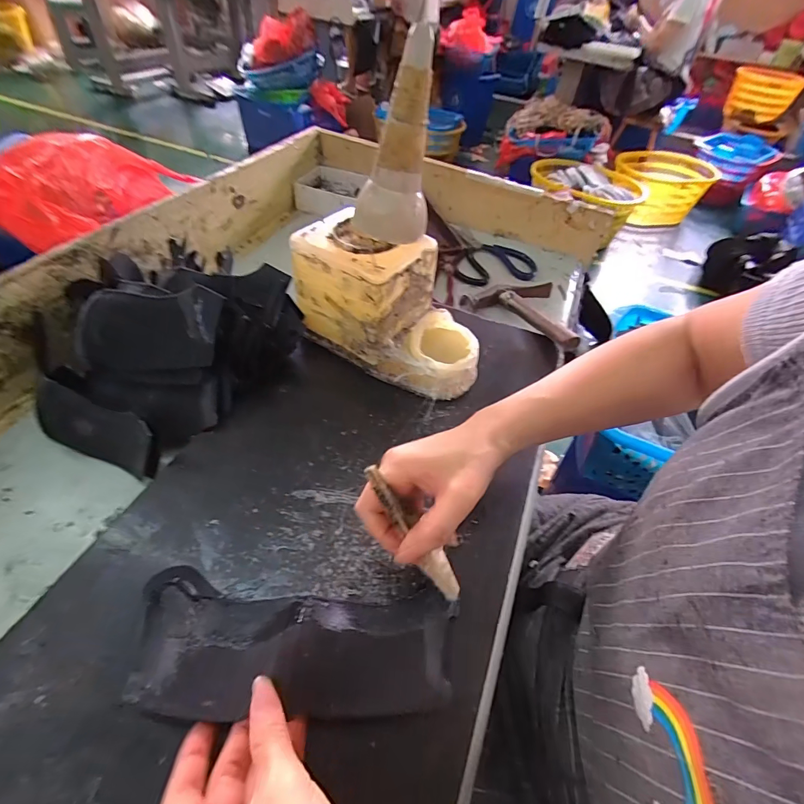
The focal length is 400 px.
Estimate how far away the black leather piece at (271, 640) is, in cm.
26.3
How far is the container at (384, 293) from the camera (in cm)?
42.5
